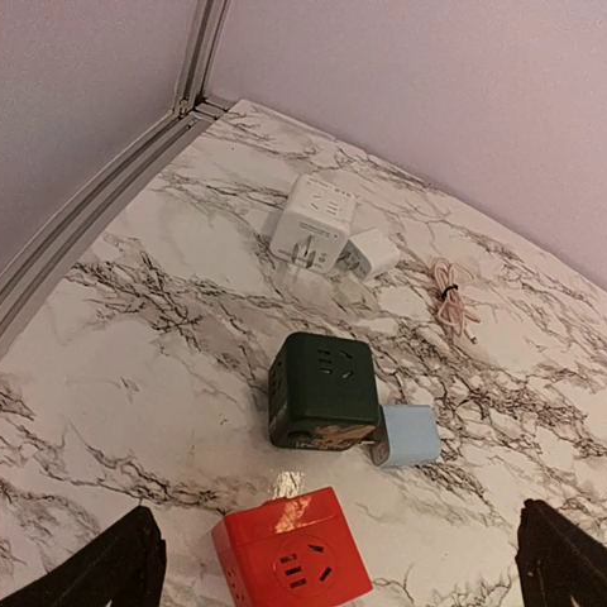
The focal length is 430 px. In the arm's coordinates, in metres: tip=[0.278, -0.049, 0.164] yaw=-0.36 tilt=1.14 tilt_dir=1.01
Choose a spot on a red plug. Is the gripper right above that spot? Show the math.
Red plug: pixel (286, 550)
Going straight down, the gripper lands at: (252, 561)
Gap right in the image ≈ 0.016 m
Gap up in the image ≈ 0.006 m
Image right, in the arm's axes = (cos(yaw), sin(yaw)) = (cos(-0.36), sin(-0.36)) = (0.936, -0.352)
Image up, in the arm's axes = (-sin(yaw), cos(yaw)) = (0.352, 0.936)
Move = gap right * image right + gap up * image up = 0.016 * (0.936, -0.352) + 0.006 * (0.352, 0.936) = (0.017, 0.000) m
New position = tip + move = (0.278, -0.049) + (0.017, 0.000) = (0.295, -0.049) m
Distance to move = sqrt(0.017^2 + 0.000^2) = 0.017 m
Lined up (within 0.02 m)? 0.017 < 0.02, so yes
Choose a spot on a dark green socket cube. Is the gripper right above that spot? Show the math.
Dark green socket cube: pixel (323, 395)
Going straight down, the gripper lands at: (252, 561)
Gap right in the image ≈ 0.035 m
Gap up in the image ≈ 0.094 m
Image right, in the arm's axes = (cos(yaw), sin(yaw)) = (cos(-0.36), sin(-0.36)) = (0.936, -0.352)
Image up, in the arm's axes = (-sin(yaw), cos(yaw)) = (0.352, 0.936)
Move = gap right * image right + gap up * image up = 0.035 * (0.936, -0.352) + 0.094 * (0.352, 0.936) = (0.066, 0.076) m
New position = tip + move = (0.278, -0.049) + (0.066, 0.076) = (0.344, 0.027) m
Distance to move = sqrt(0.066^2 + 0.076^2) = 0.101 m
Lined up (within 0.02 m)? 0.101 >= 0.02, so no
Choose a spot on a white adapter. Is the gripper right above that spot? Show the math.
White adapter: pixel (311, 233)
Going straight down, the gripper lands at: (252, 561)
Gap right in the image ≈ 0.028 m
Gap up in the image ≈ 0.243 m
Image right, in the arm's axes = (cos(yaw), sin(yaw)) = (cos(-0.36), sin(-0.36)) = (0.936, -0.352)
Image up, in the arm's axes = (-sin(yaw), cos(yaw)) = (0.352, 0.936)
Move = gap right * image right + gap up * image up = 0.028 * (0.936, -0.352) + 0.243 * (0.352, 0.936) = (0.112, 0.218) m
New position = tip + move = (0.278, -0.049) + (0.112, 0.218) = (0.390, 0.169) m
Distance to move = sqrt(0.112^2 + 0.218^2) = 0.245 m
Lined up (within 0.02 m)? 0.245 >= 0.02, so no
